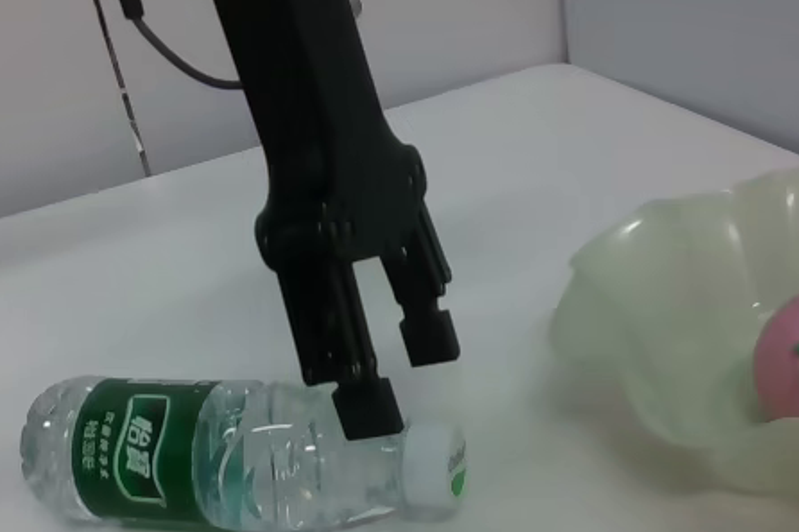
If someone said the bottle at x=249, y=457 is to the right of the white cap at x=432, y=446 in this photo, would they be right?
no

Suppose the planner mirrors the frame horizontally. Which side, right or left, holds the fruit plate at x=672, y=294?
left

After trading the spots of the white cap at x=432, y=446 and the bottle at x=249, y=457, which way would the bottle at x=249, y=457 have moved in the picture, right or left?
right

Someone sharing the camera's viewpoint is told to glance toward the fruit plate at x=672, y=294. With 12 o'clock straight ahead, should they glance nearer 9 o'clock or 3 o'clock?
3 o'clock

